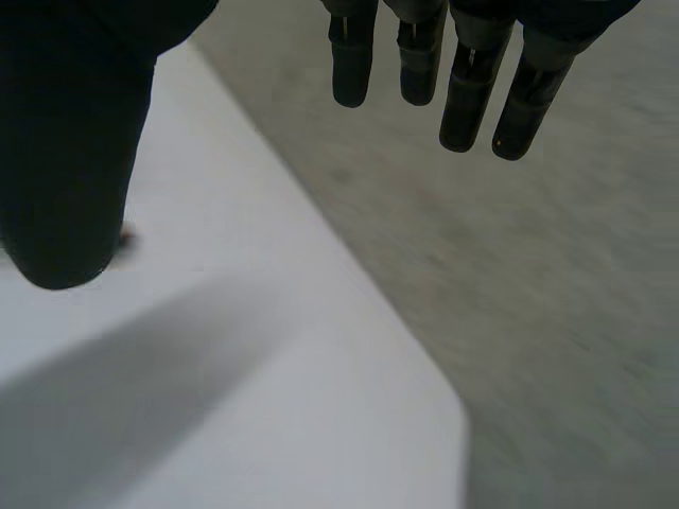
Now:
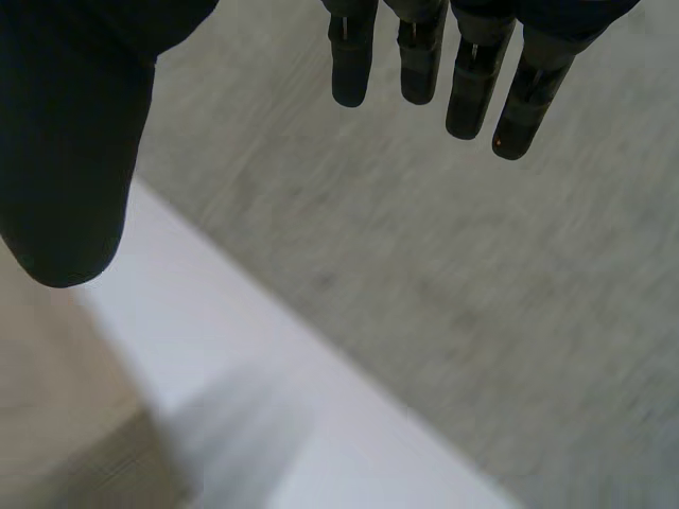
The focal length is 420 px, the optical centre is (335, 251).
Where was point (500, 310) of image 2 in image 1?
[484, 229]
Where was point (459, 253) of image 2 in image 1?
[462, 173]
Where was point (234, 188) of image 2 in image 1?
[275, 73]
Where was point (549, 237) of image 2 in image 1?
[544, 174]
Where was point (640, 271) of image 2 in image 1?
[615, 221]
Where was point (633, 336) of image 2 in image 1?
[591, 275]
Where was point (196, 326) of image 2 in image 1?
[224, 188]
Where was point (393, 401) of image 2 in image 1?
[376, 287]
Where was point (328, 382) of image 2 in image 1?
[324, 258]
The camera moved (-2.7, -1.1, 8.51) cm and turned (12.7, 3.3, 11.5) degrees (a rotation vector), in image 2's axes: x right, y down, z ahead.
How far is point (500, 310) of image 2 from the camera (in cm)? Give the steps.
Same point in image 1: (484, 229)
Lens distortion: small
With the camera's turn undone = (484, 229) rotated by (-12.7, -3.3, -11.5) degrees = (460, 295)
Disparity in x = 460 - 500 = -40 px
Pixels from centre = 460 - 335 = 125 px
Depth = (focal length * move right - pixels from centre * move ahead) / disparity = (420 * (-2.7) - 125 * 8.51) / (-40) = (-1134 - 1063.75) / (-40) = -2197.75 / (-40) = 54.9 cm
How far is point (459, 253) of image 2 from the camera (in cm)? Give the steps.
Same point in image 1: (462, 173)
Lens distortion: small
With the camera's turn undone = (462, 173) rotated by (-12.7, -3.3, -11.5) degrees = (425, 246)
Disparity in x = 425 - 459 = -34 px
Pixels from centre = 425 - 335 = 90 px
Depth = (focal length * move right - pixels from centre * move ahead) / disparity = (420 * (-2.7) - 90 * 8.51) / (-34) = (-1134 - 765.9) / (-34) = -1899.9 / (-34) = 55.9 cm
